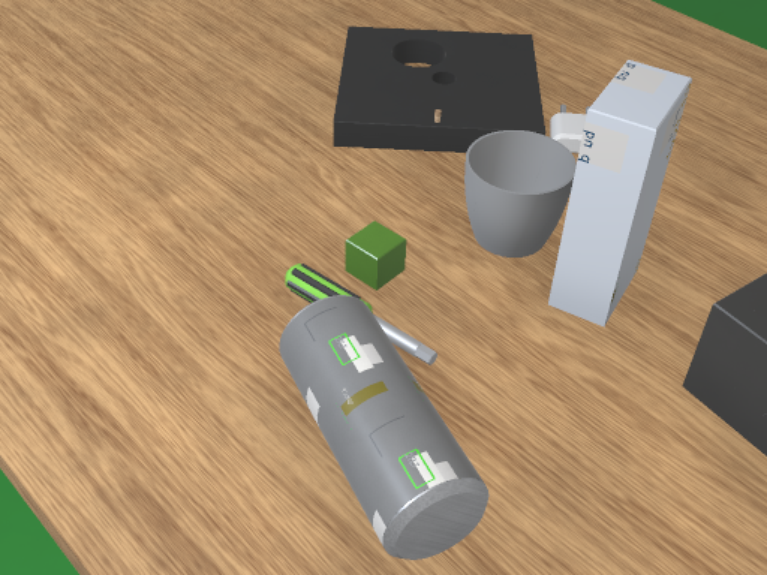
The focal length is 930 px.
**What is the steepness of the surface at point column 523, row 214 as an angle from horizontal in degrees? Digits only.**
85

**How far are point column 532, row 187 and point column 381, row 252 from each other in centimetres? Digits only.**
12

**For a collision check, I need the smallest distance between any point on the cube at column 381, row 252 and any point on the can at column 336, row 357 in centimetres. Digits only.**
5

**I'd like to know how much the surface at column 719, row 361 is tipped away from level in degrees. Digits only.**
90

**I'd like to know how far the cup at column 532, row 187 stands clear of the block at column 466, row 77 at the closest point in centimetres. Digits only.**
6

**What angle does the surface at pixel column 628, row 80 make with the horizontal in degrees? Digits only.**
0

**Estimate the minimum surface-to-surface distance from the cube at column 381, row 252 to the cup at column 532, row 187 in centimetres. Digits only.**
5

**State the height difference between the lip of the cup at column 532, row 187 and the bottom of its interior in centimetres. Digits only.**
5

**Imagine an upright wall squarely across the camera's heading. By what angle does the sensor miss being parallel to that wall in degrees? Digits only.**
43

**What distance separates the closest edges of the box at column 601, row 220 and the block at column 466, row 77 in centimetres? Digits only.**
10

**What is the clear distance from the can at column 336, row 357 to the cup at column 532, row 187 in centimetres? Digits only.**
11

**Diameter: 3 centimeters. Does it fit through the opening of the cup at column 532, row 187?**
Yes

